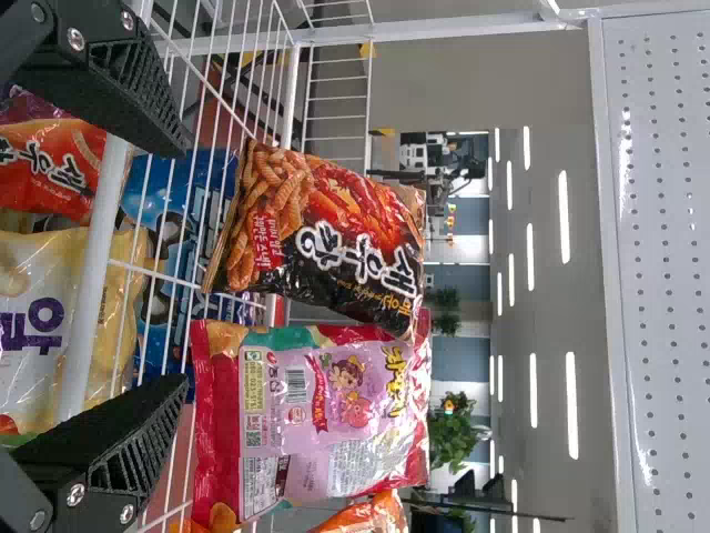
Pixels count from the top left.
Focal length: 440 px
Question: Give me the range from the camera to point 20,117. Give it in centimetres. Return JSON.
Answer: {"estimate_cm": 37.0}

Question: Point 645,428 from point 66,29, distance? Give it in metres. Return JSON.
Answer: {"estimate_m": 0.465}

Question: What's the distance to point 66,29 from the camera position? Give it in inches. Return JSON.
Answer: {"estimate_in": 4.4}

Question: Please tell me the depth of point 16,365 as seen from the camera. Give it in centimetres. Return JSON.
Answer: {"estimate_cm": 33.3}

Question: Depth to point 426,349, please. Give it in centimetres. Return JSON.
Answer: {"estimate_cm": 44.3}

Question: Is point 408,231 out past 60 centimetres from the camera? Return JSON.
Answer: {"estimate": false}

